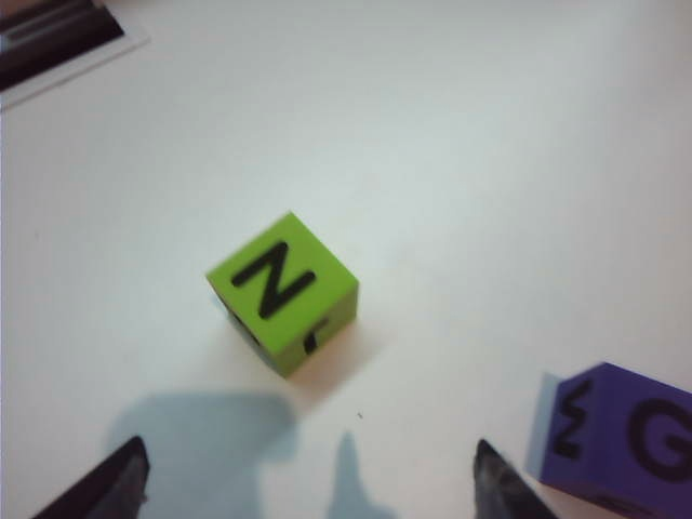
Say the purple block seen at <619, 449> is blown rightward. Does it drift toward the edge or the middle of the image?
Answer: The edge.
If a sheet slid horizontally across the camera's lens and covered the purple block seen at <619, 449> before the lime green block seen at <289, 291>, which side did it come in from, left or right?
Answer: Right.
